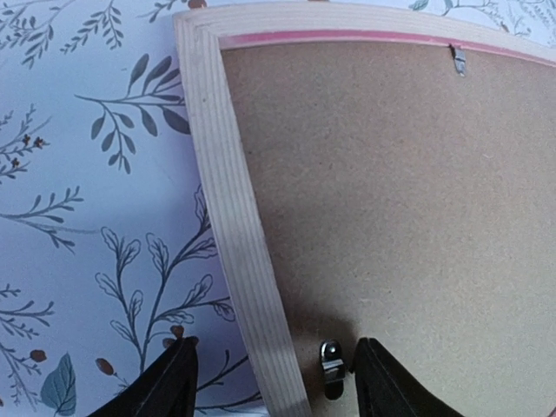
Question: Tell me how far into the scene pixel (x=401, y=157) sits, measured from the camera. Measure in centimetres.
Answer: I'd say 11.2 cm.

Question: Tell me how far into the scene pixel (x=426, y=299) sits, measured from the camera. Measure in centimetres.
Answer: I'd say 10.9 cm.

Question: Tell me how far into the scene pixel (x=409, y=241) sits, measured from the camera. Measure in centimetres.
Answer: I'd say 10.9 cm.

Question: Tell me how far into the scene pixel (x=293, y=263) sits, measured from the camera. Measure in centimetres.
Answer: I'd say 10.0 cm.

